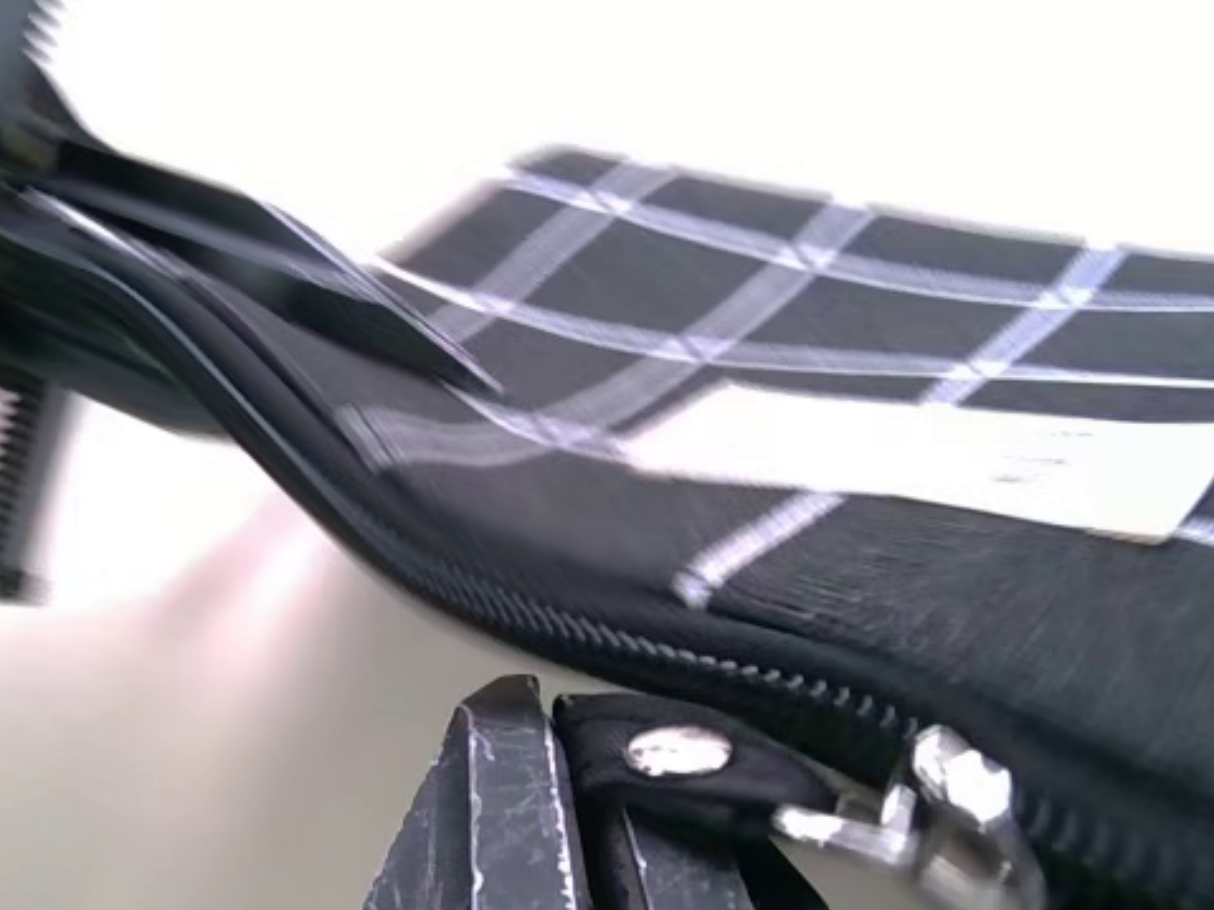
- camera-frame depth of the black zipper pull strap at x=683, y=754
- About 7.3 cm
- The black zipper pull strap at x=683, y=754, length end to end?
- About 2.1 cm
